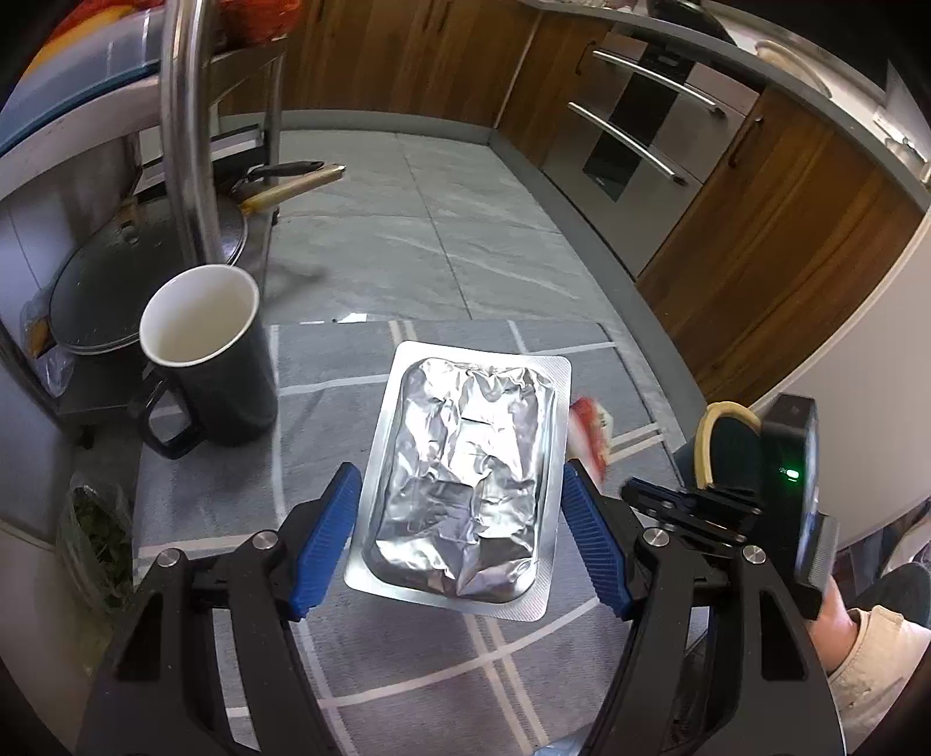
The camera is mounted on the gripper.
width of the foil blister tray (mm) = 65
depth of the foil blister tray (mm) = 109
